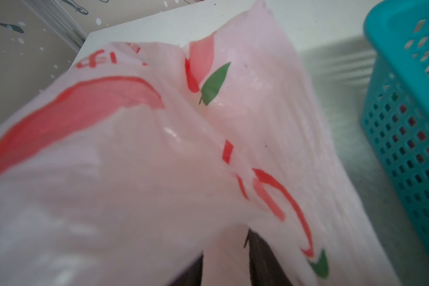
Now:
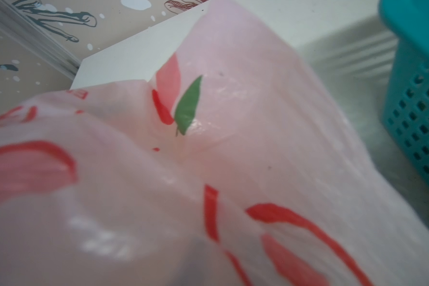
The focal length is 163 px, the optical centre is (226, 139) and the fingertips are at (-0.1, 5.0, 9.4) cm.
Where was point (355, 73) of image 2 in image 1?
[344, 81]
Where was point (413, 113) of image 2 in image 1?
[386, 121]
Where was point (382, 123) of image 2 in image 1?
[360, 124]
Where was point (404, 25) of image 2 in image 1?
[384, 47]
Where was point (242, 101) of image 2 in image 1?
[256, 91]
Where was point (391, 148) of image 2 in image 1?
[364, 145]
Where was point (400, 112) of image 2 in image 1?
[374, 117]
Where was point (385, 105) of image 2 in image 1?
[363, 111]
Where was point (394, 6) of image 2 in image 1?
[376, 30]
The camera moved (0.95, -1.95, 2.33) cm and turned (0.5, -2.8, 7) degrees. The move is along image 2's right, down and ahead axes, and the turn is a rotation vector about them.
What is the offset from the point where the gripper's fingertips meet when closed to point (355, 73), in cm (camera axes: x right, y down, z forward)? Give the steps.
In image 1: (344, 81)
Lens distortion: small
Without the rotation = (344, 81) rotated by (-0.5, 2.8, -7) degrees = (348, 66)
Shift in x = 348 - 355 = -7 px, too small to triangulate
Depth by eye ≈ 19.1 cm
Right of the camera ≈ 15.2 cm
Down from the camera ≈ -7.3 cm
Offset = (right, down, depth) - fingertips = (15.2, -7.3, 19.1) - (-0.1, 5.0, 9.4) = (15.3, -12.3, 9.7) cm
Would the fingertips close on that exact spot? no
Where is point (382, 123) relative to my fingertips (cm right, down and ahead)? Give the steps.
In image 1: (360, 124)
Lens distortion: small
Without the rotation = (360, 124) rotated by (-0.5, 2.8, -7) degrees = (371, 107)
Shift in y = 107 - 123 = -16 px
Pixels from centre = 107 - 139 = -32 px
Depth = (focal length * move down - pixels from centre * move ahead) / shift = (163 * (-1.95) - (-32) * 2.33) / (-16) = (-317.85 - (-74.56)) / (-16) = -243.29 / (-16) = 15.2 cm
Right of the camera ≈ 14.7 cm
Down from the camera ≈ -1.5 cm
Offset = (right, down, depth) - fingertips = (14.7, -1.5, 15.2) - (-0.1, 5.0, 9.4) = (14.8, -6.5, 5.8) cm
Would the fingertips close on that exact spot? no
